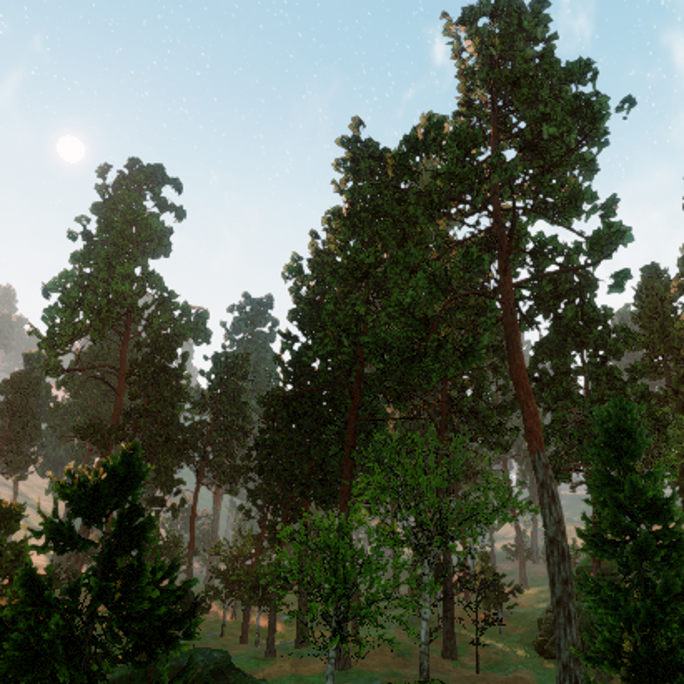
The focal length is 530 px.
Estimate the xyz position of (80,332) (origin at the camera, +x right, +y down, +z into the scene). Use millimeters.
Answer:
(-28400, -1023, 57867)

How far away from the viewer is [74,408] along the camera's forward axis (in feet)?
246

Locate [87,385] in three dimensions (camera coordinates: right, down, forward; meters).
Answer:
(-34.87, 5.99, 72.64)

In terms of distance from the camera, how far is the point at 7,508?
37.1 metres

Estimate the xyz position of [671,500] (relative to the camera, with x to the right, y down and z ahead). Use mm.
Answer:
(12068, 5811, 19337)

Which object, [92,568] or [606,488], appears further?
[606,488]

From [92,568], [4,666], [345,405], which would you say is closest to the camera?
[4,666]

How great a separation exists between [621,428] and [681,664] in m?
7.77

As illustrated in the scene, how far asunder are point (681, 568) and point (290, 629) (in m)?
49.8

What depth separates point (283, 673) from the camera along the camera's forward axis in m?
36.2

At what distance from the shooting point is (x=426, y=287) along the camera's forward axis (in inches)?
1356

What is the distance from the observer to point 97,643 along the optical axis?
605 inches

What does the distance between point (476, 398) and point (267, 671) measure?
2966 cm

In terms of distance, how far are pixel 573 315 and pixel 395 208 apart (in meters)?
15.7

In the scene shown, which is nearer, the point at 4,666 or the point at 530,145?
the point at 4,666

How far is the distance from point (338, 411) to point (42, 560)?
5619 cm

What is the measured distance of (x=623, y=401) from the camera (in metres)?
20.3

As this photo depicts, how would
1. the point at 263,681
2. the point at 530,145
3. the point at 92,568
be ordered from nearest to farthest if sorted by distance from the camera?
the point at 92,568, the point at 263,681, the point at 530,145

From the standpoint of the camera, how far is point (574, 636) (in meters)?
28.3

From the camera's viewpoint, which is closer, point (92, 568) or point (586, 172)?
point (92, 568)

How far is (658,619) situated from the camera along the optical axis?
56.3 feet

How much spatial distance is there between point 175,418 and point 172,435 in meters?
1.87

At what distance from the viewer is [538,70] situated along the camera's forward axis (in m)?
43.0
